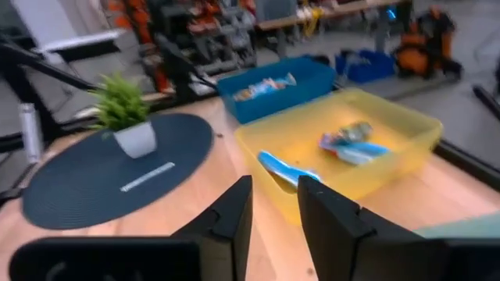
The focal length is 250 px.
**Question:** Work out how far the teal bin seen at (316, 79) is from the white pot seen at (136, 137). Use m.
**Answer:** Roughly 0.392 m

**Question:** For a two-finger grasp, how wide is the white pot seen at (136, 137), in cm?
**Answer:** Roughly 6.4 cm

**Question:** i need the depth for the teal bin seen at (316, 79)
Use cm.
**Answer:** Roughly 55.1 cm

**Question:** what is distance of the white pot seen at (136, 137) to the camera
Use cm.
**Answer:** Roughly 48.3 cm

